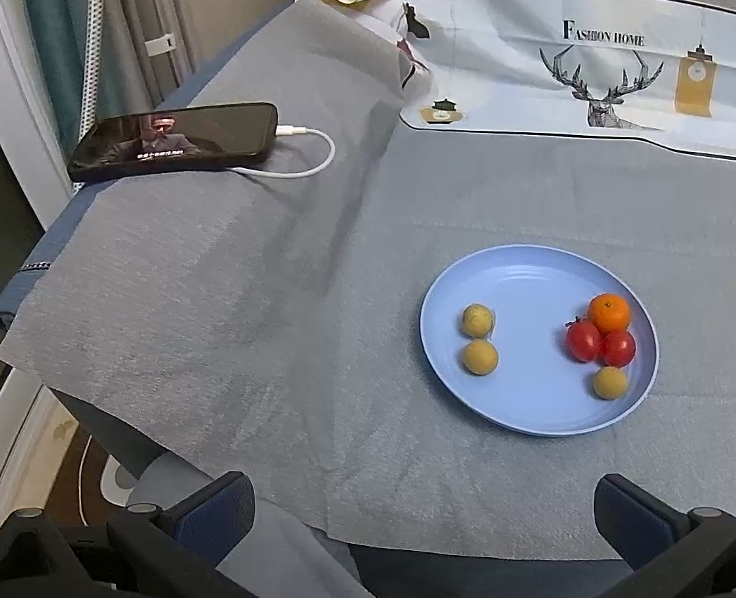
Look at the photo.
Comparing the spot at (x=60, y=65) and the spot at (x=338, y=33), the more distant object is the spot at (x=60, y=65).
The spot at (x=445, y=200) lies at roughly 55.5 centimetres from the camera.
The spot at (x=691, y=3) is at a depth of 55.9 centimetres.
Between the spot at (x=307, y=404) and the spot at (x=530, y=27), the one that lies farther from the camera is the spot at (x=530, y=27).
